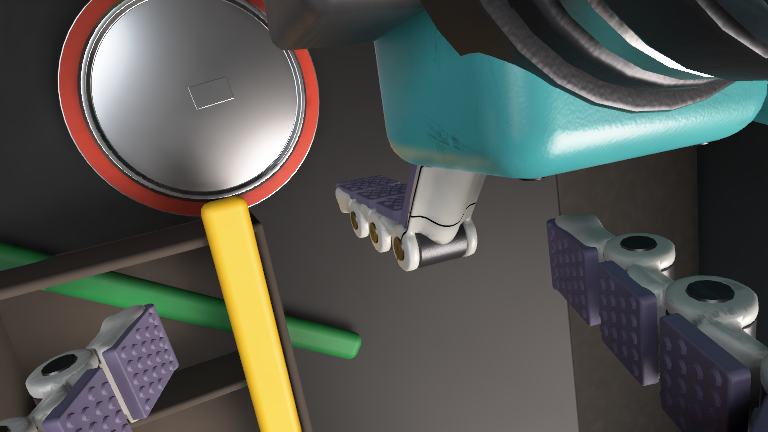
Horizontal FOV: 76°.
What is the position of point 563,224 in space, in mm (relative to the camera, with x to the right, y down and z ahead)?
(49, 2, 135)

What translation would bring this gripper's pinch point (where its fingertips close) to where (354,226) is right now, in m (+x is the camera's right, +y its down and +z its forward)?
(-0.004, -0.019, 0.051)

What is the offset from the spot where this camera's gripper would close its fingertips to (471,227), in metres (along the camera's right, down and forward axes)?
(0.035, -0.020, 0.006)

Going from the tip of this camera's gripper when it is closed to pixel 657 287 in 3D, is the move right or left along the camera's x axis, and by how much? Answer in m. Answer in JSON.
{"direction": "right", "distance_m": 0.063}

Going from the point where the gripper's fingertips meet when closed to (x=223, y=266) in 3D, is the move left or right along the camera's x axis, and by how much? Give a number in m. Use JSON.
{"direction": "left", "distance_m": 0.081}

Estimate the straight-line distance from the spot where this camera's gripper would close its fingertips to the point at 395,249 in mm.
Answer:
19

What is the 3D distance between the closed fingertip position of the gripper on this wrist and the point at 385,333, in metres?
0.27

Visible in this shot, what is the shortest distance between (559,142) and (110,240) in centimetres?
32.3

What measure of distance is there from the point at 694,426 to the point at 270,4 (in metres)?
0.10

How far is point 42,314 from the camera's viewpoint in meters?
0.30

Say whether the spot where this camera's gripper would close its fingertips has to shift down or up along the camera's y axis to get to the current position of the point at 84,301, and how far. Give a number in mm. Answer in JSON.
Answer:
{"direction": "down", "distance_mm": 31}

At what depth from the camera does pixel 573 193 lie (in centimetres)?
156.3

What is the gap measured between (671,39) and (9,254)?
34.4 cm

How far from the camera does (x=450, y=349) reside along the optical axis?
435mm

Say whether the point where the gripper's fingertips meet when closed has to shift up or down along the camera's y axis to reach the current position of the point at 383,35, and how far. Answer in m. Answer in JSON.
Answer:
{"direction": "up", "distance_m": 0.057}

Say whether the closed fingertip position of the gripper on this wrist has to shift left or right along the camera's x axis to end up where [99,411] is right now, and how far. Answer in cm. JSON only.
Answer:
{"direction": "left", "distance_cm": 5.6}

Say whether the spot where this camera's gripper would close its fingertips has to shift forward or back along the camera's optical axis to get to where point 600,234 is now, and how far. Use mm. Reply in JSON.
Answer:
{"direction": "back", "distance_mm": 21}

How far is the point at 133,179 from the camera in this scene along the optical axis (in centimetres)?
30.1

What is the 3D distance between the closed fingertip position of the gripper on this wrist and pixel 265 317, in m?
0.16

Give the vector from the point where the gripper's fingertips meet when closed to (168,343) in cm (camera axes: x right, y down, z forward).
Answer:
(-5.6, 1.5, -0.1)
